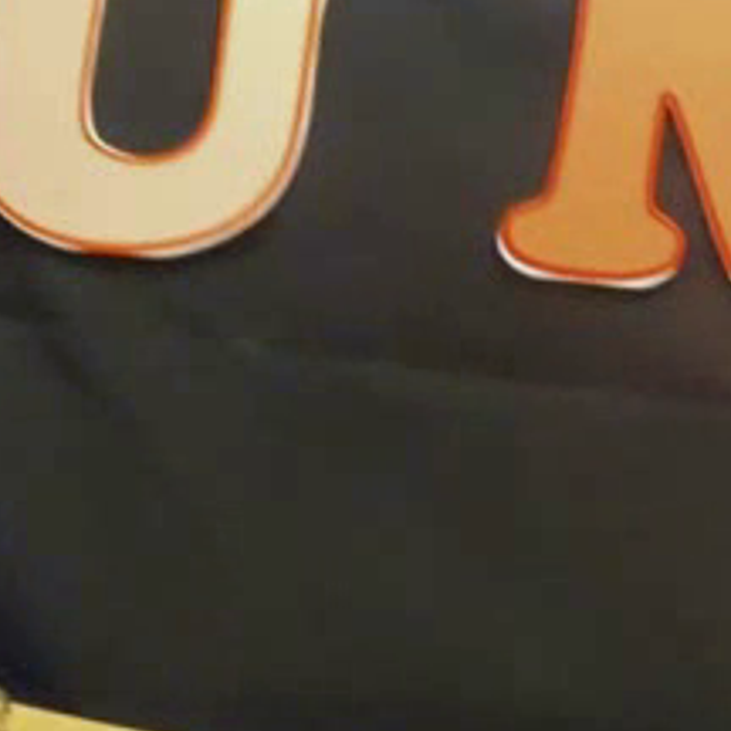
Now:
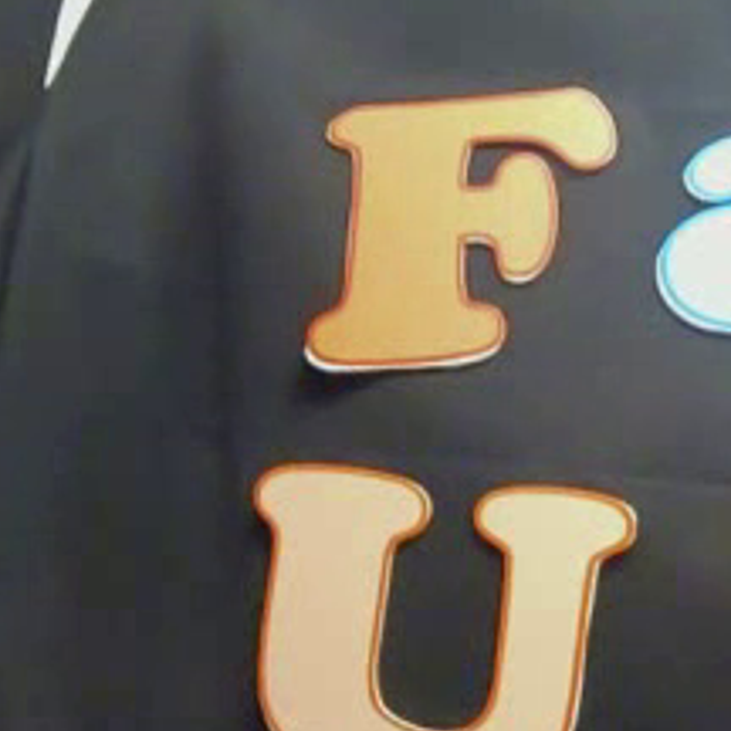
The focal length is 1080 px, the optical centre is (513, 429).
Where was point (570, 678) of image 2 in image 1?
[299, 76]
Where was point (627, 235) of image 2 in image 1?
out of view
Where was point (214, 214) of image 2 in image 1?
out of view
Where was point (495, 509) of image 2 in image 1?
out of view
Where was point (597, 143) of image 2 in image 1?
out of view
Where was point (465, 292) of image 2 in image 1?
out of view
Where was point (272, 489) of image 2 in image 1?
out of view
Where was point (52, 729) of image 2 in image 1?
out of view
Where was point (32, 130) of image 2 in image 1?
out of view
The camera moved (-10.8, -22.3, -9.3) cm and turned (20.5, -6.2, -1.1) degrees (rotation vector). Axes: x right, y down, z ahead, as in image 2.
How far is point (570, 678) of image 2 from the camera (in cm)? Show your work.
Match in image 1: (299, 76)
Lens distortion: too large to triangulate
Depth ≈ 85.4 cm
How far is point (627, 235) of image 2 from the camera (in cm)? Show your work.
Match in image 1: out of view, so can't triangulate
Depth ≈ 95.3 cm
